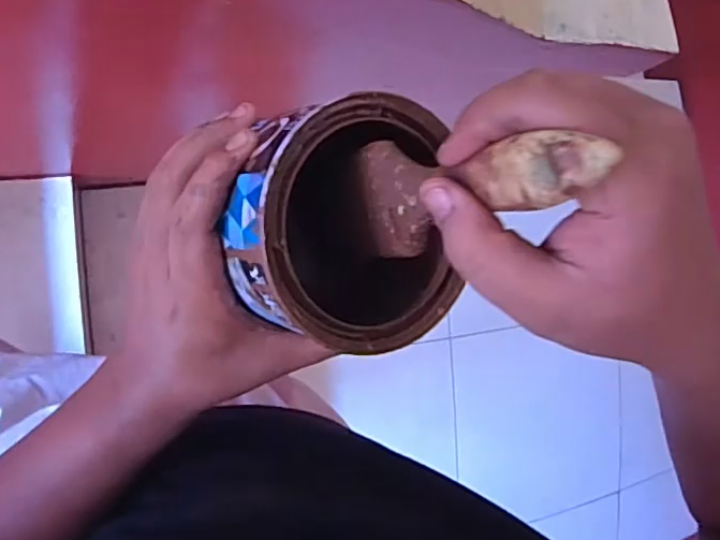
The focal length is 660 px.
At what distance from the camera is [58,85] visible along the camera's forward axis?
1.058 metres

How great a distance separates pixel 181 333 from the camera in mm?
288

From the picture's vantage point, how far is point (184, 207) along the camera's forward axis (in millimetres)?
258

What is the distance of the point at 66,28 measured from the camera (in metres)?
1.001

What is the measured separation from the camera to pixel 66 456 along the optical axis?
1.021 feet
